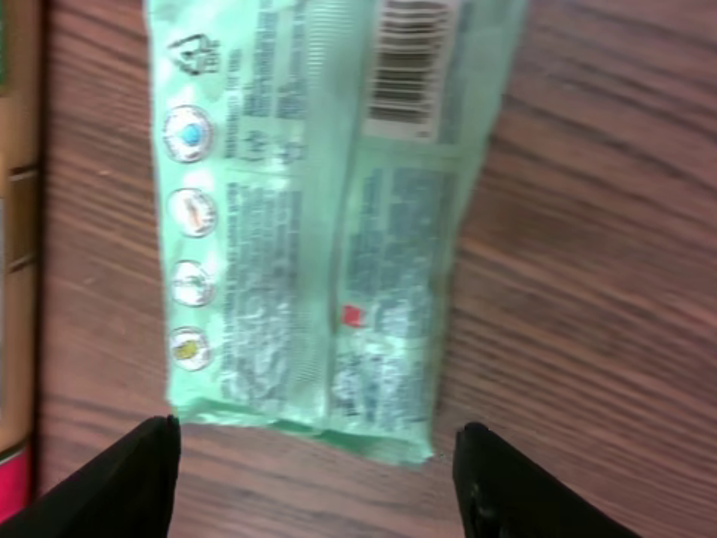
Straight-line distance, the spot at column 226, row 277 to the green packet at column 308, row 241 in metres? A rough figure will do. 0.03 m
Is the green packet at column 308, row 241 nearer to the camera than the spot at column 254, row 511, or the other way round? The green packet at column 308, row 241
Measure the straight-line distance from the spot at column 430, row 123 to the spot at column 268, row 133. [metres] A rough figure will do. 0.04 m
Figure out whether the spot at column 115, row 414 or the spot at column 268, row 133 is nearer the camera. The spot at column 268, row 133
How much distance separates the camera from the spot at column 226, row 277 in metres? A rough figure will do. 0.13 m
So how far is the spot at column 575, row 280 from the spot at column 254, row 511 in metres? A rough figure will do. 0.14 m
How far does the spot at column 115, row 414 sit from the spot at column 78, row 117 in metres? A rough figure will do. 0.10 m
